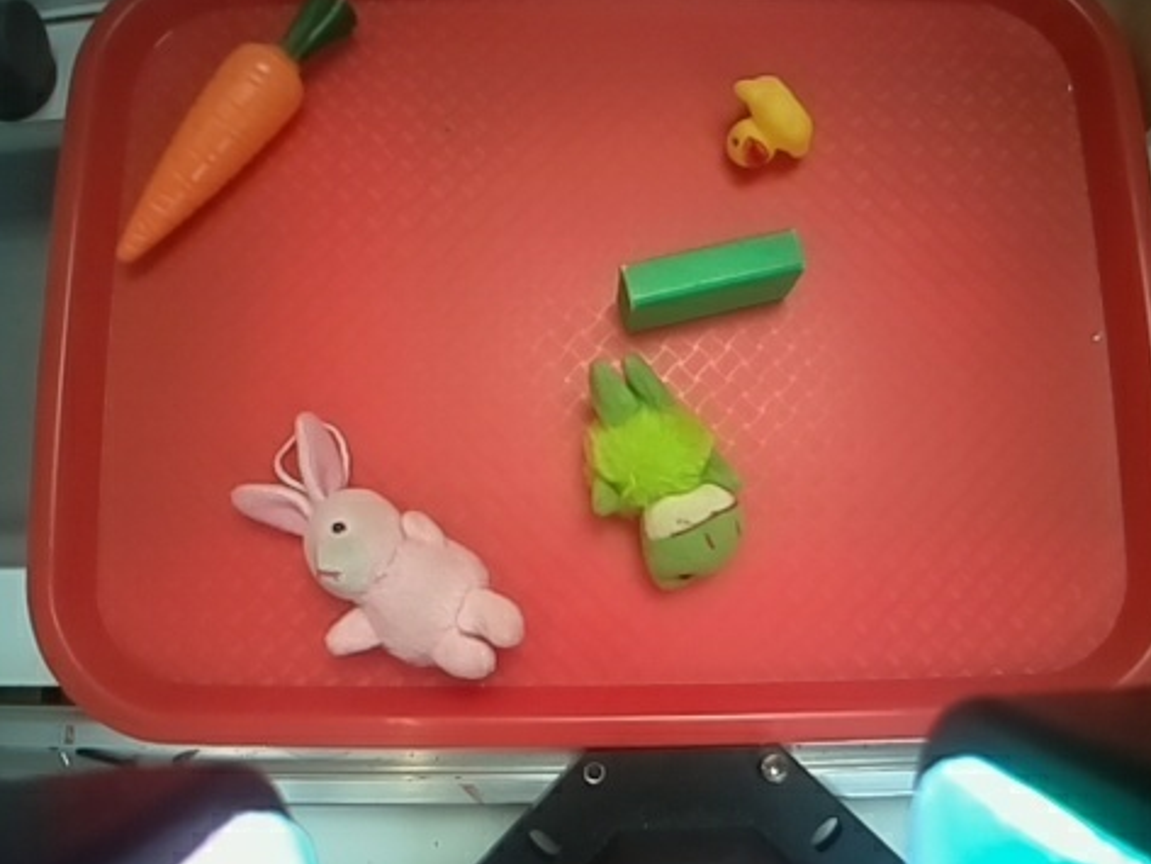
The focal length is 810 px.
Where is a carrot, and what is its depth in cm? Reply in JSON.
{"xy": [217, 135], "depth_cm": 29.8}
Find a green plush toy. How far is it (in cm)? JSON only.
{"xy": [660, 485], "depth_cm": 28.4}
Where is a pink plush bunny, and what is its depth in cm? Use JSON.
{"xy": [388, 563], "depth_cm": 27.2}
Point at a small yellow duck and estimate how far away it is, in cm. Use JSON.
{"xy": [775, 122], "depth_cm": 29.9}
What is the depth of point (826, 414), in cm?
30.7
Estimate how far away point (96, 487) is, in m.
0.298
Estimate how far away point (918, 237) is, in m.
0.315
